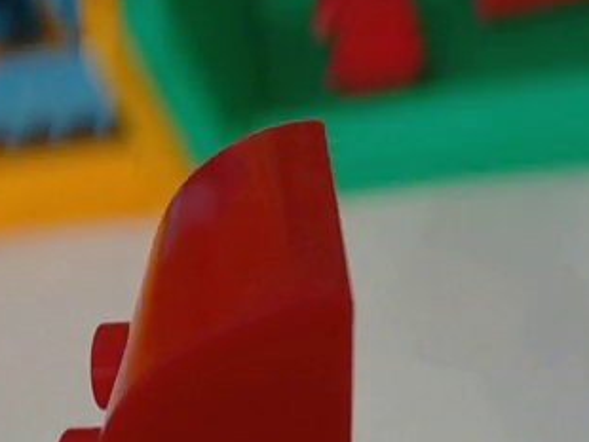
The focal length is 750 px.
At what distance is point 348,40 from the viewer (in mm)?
194

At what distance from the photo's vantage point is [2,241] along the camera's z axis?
26.4 cm

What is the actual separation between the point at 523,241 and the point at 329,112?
0.073m

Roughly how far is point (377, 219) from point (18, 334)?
13.7 cm

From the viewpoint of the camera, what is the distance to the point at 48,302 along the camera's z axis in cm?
26.0

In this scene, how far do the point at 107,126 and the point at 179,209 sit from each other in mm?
153

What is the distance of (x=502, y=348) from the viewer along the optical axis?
0.724ft

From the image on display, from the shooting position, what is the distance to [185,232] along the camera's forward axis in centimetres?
6.6

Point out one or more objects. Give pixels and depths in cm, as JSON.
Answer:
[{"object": "red brick", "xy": [230, 401], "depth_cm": 5.2}, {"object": "green bin", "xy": [468, 124], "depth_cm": 17.9}]

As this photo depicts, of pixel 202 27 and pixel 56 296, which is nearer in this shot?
pixel 202 27

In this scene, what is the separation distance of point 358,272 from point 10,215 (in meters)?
0.107

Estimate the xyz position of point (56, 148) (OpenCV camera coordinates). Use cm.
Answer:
(-6.8, -2.1, 20.9)

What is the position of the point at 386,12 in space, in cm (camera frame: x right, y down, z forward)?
(2.2, -5.2, 19.1)

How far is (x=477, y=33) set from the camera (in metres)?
0.214

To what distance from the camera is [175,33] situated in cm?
16.2

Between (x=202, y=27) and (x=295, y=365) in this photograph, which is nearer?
(x=295, y=365)

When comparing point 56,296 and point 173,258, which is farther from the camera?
point 56,296

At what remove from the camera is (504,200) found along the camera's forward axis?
8.63 inches
